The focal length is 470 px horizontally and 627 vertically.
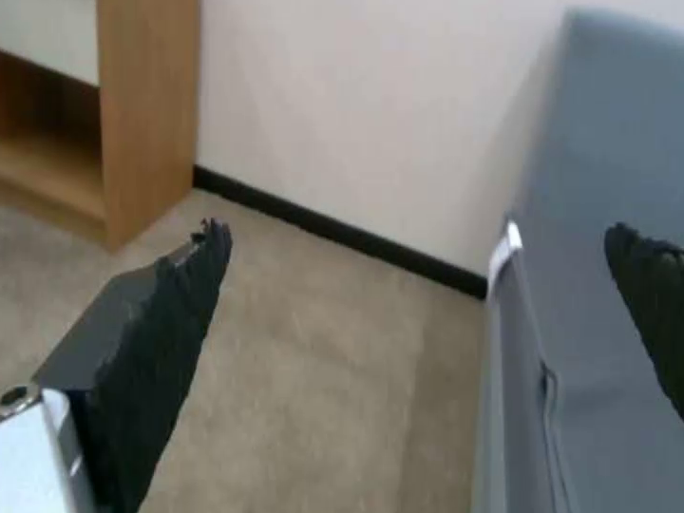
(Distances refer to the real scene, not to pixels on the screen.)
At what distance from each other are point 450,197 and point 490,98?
0.202m

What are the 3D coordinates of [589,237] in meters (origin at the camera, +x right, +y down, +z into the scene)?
(0.449, -0.025, 0.797)

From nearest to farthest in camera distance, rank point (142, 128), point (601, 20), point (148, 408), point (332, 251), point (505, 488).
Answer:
point (148, 408)
point (505, 488)
point (601, 20)
point (142, 128)
point (332, 251)

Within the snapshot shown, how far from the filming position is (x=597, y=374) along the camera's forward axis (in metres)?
0.497

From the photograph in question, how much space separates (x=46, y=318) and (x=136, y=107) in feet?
1.167

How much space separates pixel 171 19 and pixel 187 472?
0.730 metres

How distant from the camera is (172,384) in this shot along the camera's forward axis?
10.0 centimetres

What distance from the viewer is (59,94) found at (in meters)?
1.276

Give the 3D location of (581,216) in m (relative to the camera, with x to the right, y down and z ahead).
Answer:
(0.473, -0.059, 0.867)

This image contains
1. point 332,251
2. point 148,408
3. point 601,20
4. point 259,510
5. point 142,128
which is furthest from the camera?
point 332,251

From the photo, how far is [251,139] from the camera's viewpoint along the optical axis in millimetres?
1223

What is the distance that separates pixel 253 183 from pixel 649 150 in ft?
3.039

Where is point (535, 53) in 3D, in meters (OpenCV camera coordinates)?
(0.420, -0.329, 0.956)

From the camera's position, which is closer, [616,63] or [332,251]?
[616,63]

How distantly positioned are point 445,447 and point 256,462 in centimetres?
33.4

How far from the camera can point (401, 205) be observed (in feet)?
3.824

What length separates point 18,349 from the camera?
0.816 metres

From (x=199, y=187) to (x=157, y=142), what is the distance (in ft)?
0.716

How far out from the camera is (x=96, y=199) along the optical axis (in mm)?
1046

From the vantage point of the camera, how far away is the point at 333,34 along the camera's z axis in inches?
42.23

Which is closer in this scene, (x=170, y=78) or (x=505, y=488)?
(x=505, y=488)

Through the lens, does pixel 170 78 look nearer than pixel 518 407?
No

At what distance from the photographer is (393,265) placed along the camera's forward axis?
4.029ft
